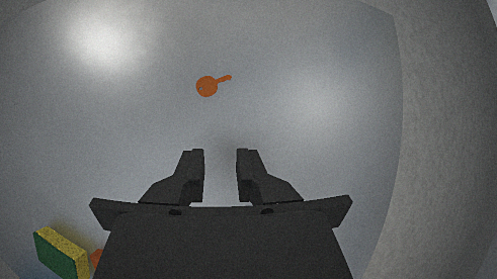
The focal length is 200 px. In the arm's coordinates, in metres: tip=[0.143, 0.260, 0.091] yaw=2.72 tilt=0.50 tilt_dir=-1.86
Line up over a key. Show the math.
Key: at (210, 85)
Where the gripper would land: (226, 147)
Error right in the image ~ -0.018 m
Error up in the image ~ 0.067 m
Image right, in the arm's axes = (cos(yaw), sin(yaw)) = (cos(2.72), sin(2.72)) = (-0.912, 0.409)
Image up, in the arm's axes = (-sin(yaw), cos(yaw)) = (-0.409, -0.912)
Move = error right * image right + error up * image up = -0.018 * (-0.912, 0.409) + 0.067 * (-0.409, -0.912) = (-0.011, -0.068) m
New position = tip + move = (0.143, 0.260) + (-0.011, -0.068) = (0.132, 0.192) m
Distance to move = sqrt((-0.011)**2 + (-0.068)**2) = 0.069 m
Already lined up (within 0.02 m)? 0.069 >= 0.02, so no
